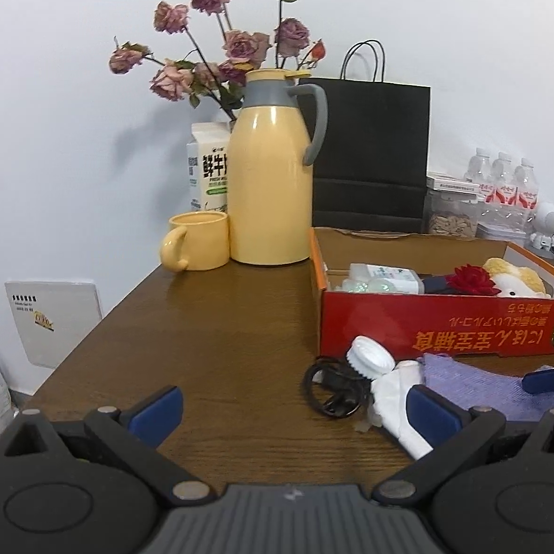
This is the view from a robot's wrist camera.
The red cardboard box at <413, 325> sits 11.8 inches from the camera.
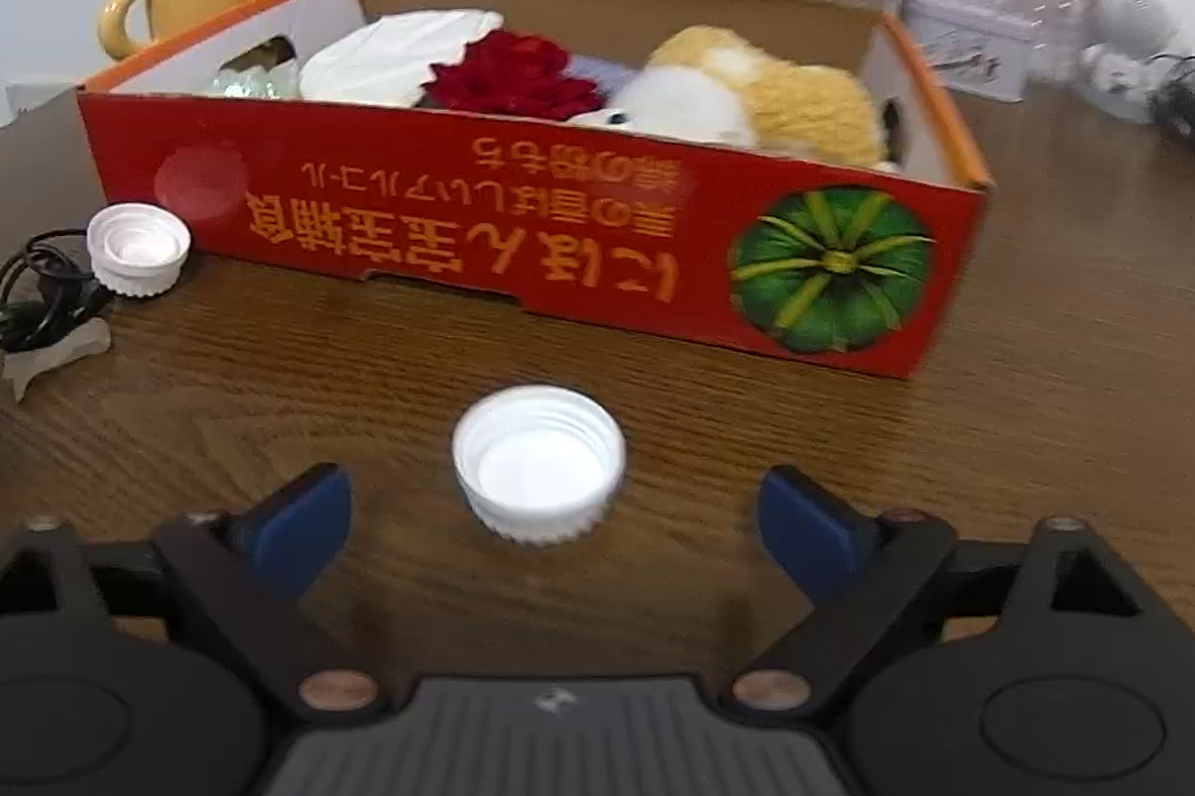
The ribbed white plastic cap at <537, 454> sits 6.9 inches from the camera.
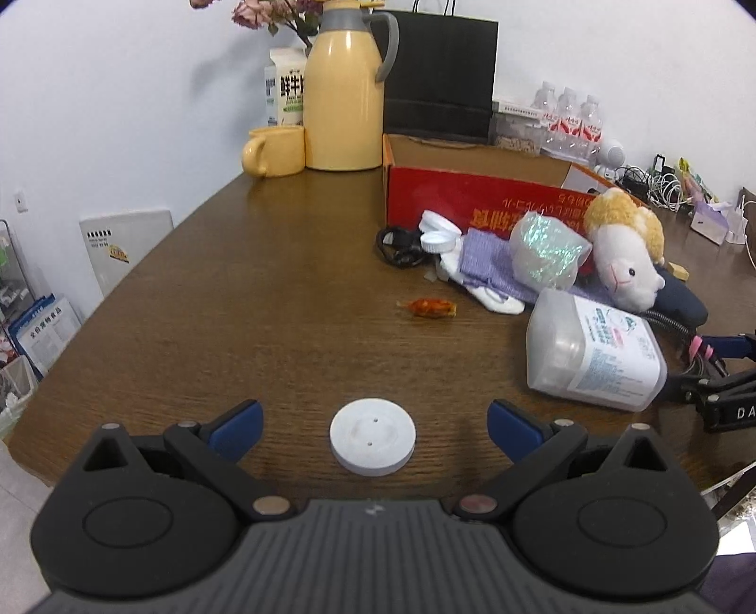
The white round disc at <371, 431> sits 6.3 inches from the camera.
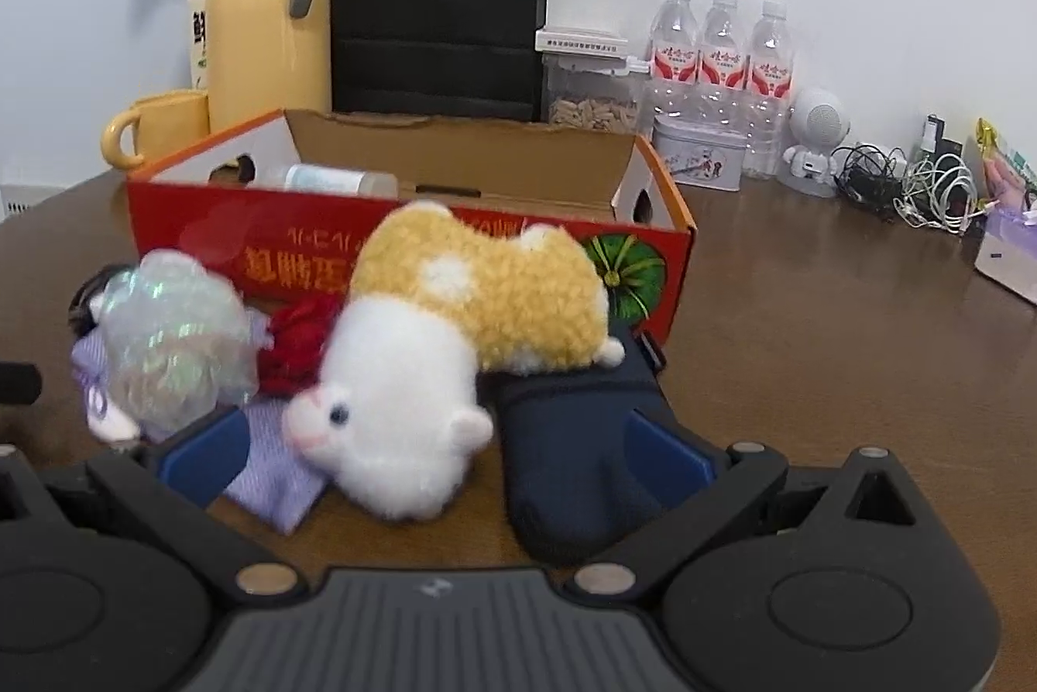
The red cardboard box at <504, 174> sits 19.6 inches from the camera.
